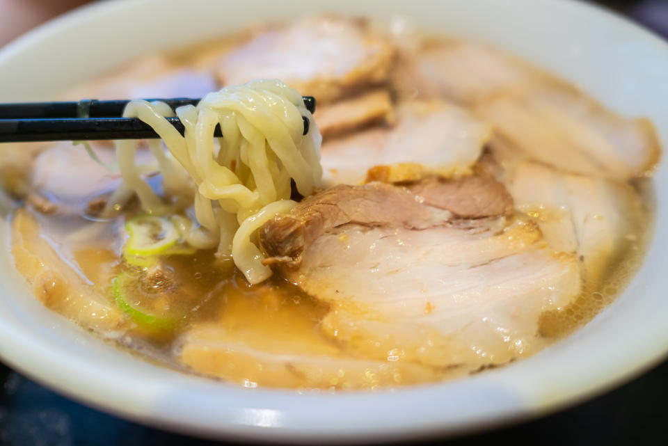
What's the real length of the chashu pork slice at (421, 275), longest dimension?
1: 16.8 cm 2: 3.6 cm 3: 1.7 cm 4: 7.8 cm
4
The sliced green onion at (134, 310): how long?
1.7 cm
